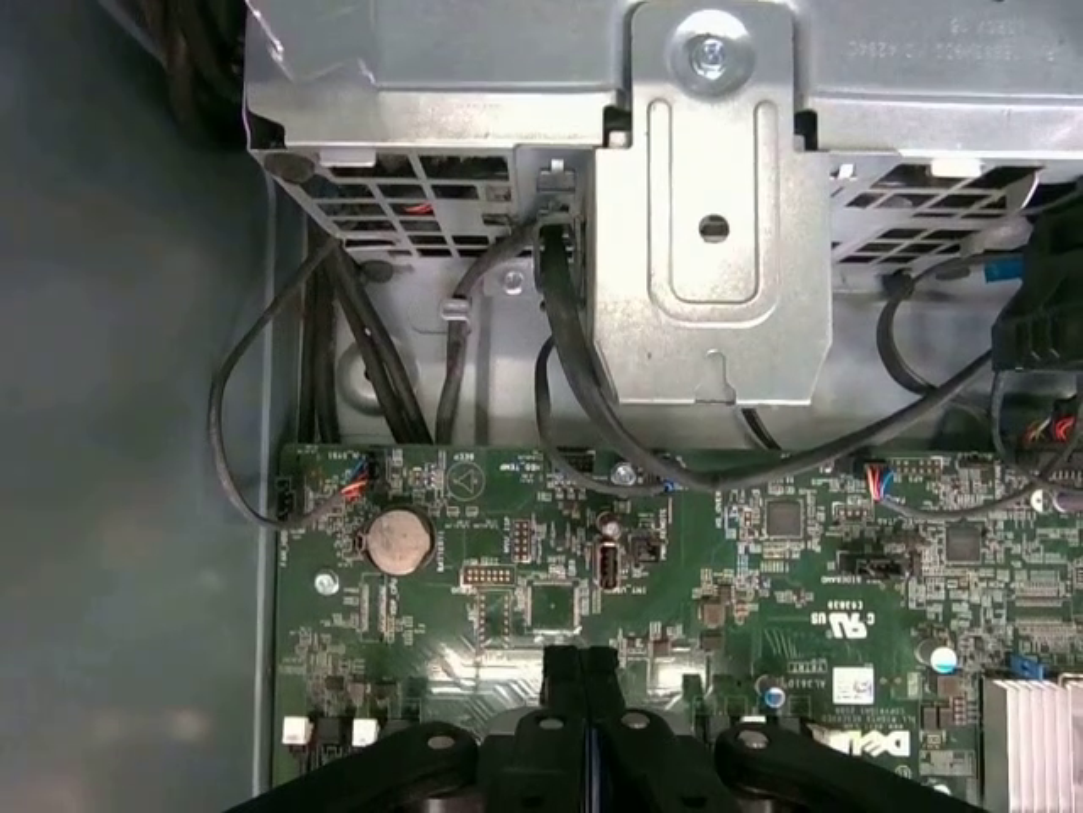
> How wide do my fingers need to spread to hold the round silver coin battery? Use cm.
2.2 cm.
> which one closer to camera, the green printed circuit board or the grey perforated sheet-metal drive cage?
The grey perforated sheet-metal drive cage.
